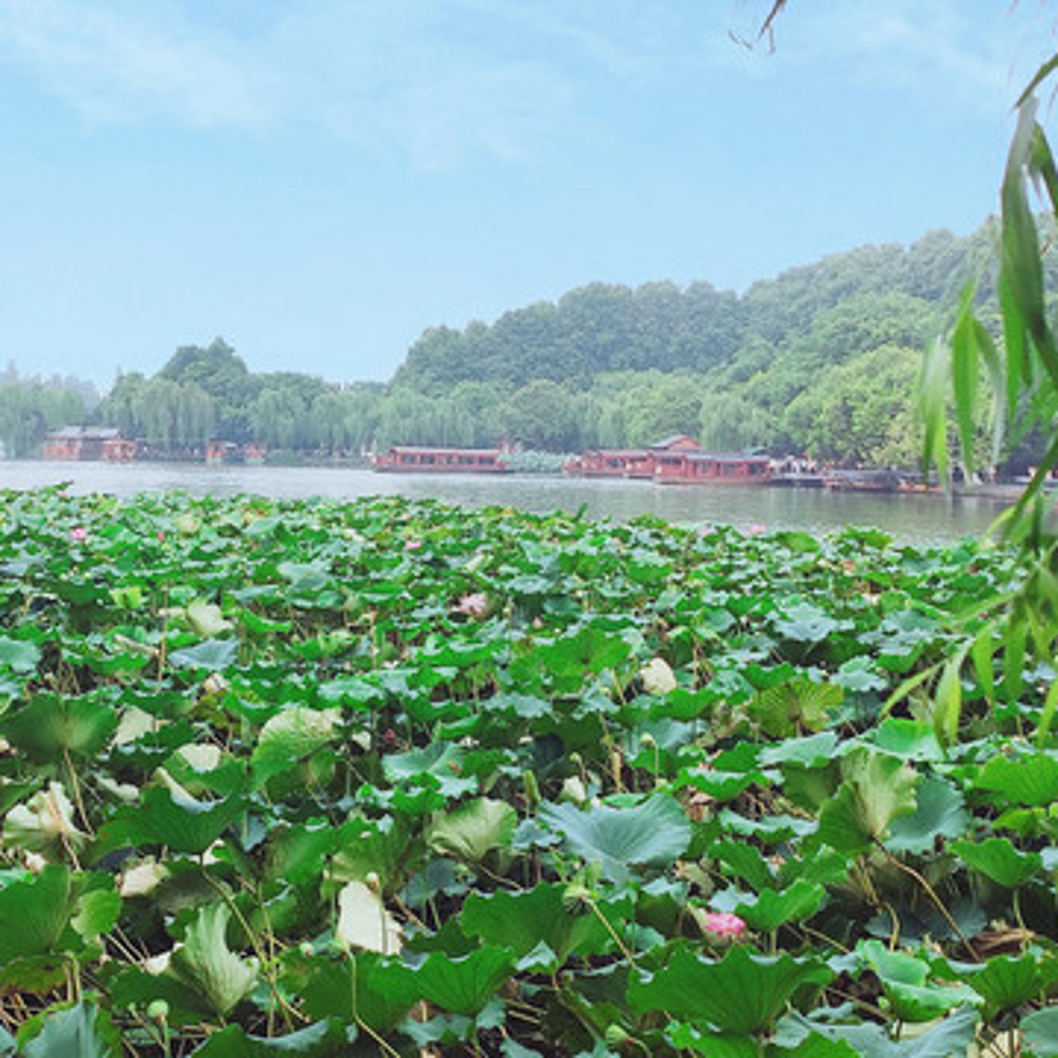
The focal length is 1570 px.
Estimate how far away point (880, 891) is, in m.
4.088
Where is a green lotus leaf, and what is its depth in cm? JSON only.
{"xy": [727, 988], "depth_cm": 372.7}
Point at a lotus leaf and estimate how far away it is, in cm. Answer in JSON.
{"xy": [624, 833], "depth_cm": 405.2}
